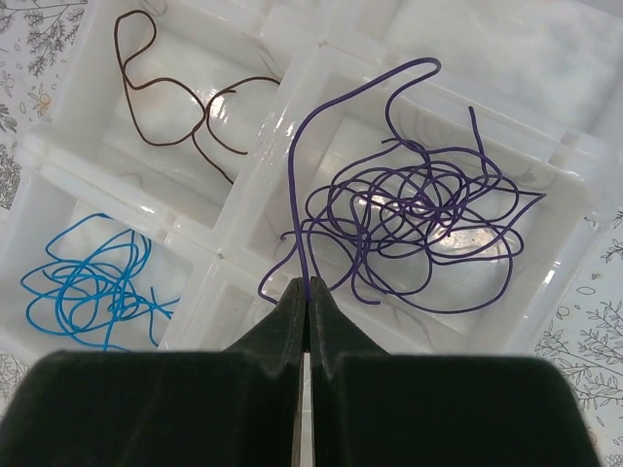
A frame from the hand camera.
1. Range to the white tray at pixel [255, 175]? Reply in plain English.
Seen from the camera, the white tray at pixel [255, 175] lies at a depth of 19.8 cm.
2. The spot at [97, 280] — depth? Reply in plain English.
The spot at [97, 280] appears at a camera distance of 27.7 cm.
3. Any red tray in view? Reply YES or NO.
NO
